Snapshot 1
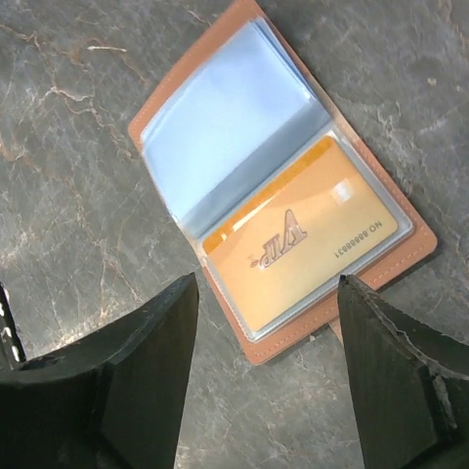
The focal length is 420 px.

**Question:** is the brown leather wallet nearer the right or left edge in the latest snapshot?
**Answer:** right

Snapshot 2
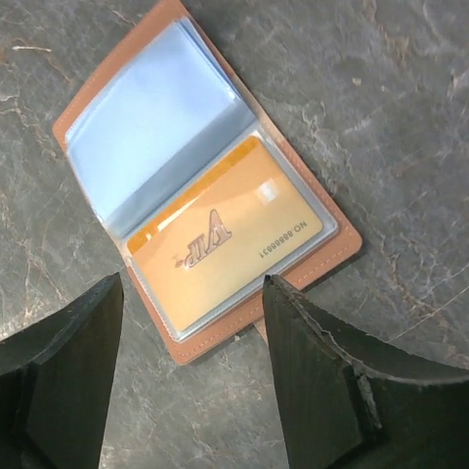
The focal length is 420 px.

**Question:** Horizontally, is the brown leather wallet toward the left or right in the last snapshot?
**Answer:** right

